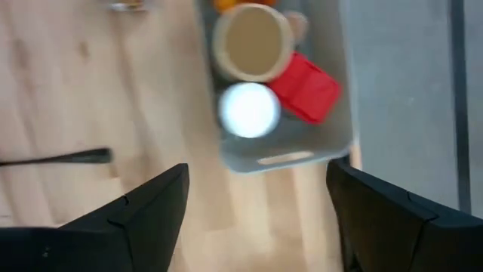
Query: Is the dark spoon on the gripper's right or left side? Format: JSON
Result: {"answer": "left"}
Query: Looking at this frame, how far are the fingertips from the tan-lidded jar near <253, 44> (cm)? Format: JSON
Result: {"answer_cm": 12.2}
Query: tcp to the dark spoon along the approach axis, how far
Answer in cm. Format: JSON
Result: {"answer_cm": 17.0}
